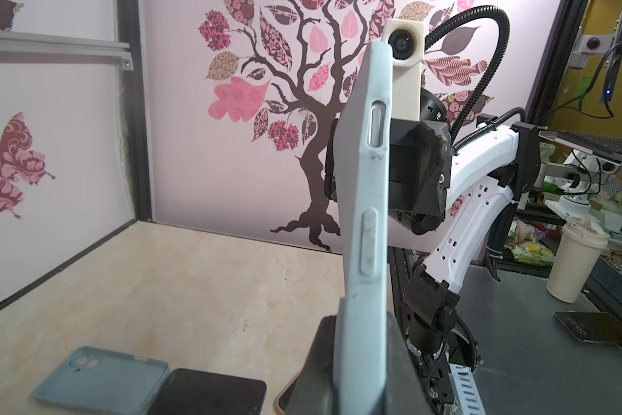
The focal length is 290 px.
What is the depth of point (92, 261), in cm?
63.9
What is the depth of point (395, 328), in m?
0.085
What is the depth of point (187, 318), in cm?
54.4
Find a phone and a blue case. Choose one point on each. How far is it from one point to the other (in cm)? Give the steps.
Phone: pixel (206, 403), depth ≈ 41.1 cm
Blue case: pixel (104, 381), depth ≈ 42.1 cm
Offset across the image ≈ 15.7 cm
Depth offset = 42.1 - 41.1 = 1.0 cm
Total distance = √(offset across the image² + depth offset²) = √(15.7² + 1.0²) = 15.7 cm
